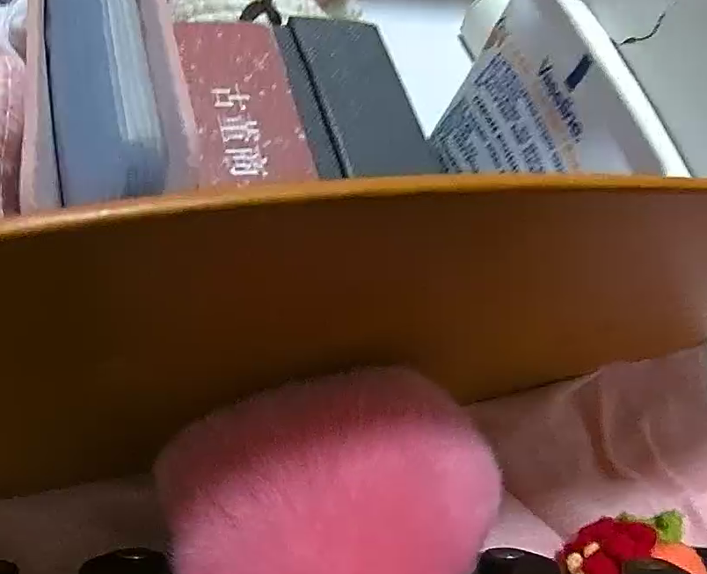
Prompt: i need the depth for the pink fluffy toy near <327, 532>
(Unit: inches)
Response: Roughly 4 in.

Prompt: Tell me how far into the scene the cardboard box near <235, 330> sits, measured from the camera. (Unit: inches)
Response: I'd estimate 4 in.

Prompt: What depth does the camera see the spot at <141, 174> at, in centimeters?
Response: That's 8 cm.

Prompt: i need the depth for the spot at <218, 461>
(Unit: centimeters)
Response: I'd estimate 10 cm.

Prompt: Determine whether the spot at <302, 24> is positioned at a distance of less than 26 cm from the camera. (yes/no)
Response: yes

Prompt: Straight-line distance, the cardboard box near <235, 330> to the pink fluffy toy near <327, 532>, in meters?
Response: roughly 0.03 m

